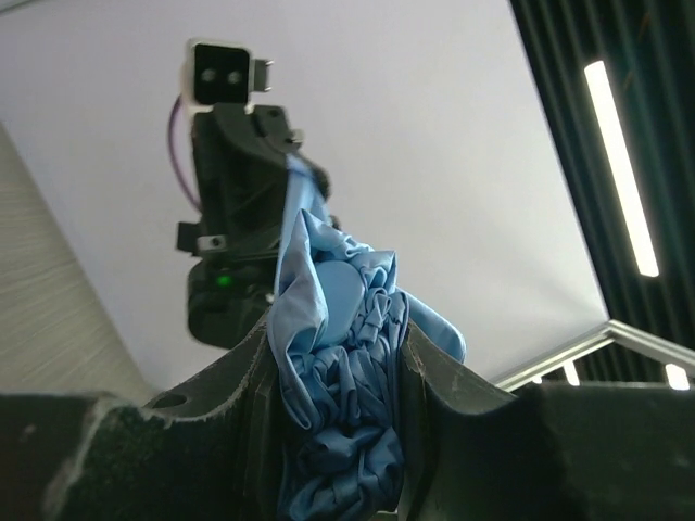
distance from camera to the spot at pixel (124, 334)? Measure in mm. Estimated at 765 mm.
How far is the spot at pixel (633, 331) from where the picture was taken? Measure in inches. It's about 36.6 in away.
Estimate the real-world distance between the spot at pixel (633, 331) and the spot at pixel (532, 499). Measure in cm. About 109.8 cm.
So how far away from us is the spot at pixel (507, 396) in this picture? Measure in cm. 3.4 cm or so.
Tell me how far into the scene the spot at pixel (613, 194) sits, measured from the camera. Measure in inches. Somewhere near 87.7 in.
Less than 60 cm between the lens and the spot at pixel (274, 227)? Yes.
